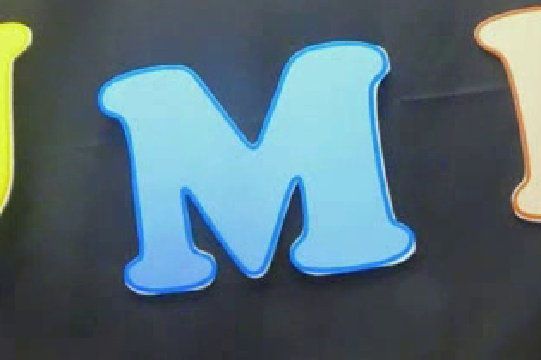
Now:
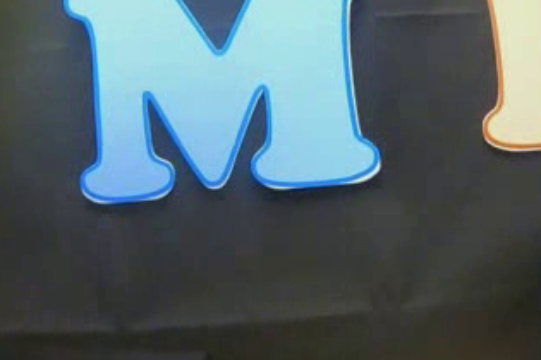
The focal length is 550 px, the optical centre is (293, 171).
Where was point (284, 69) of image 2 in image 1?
[317, 159]
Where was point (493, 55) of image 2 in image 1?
[517, 129]
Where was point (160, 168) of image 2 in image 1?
[202, 260]
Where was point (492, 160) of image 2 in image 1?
[522, 231]
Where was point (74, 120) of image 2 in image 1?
[115, 215]
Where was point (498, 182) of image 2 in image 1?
[530, 252]
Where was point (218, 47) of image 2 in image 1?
[252, 141]
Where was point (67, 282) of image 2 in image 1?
out of view
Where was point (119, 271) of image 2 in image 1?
[168, 356]
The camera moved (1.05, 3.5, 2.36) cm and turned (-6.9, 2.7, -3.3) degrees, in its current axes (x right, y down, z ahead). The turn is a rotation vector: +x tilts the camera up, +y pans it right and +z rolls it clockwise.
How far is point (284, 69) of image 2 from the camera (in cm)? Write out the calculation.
Same point in image 1: (317, 159)
Lens distortion: too large to triangulate
Depth ≈ 58.0 cm
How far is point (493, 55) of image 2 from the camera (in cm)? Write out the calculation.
Same point in image 1: (517, 129)
Lens distortion: too large to triangulate
Depth ≈ 58.9 cm
